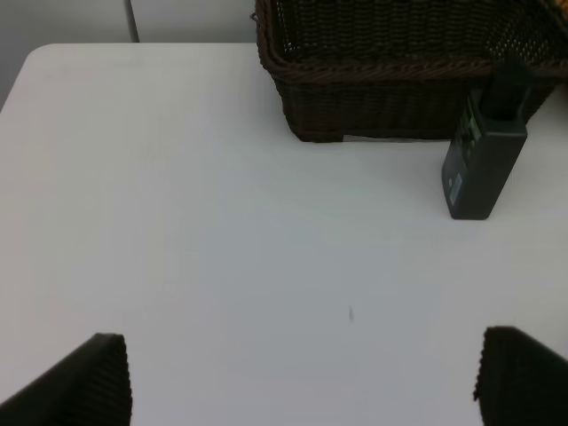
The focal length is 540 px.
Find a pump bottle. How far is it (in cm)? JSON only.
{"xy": [484, 160], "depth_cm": 42.0}
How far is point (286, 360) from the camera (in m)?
0.39
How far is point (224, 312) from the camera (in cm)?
41.4
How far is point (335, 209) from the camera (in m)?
0.48
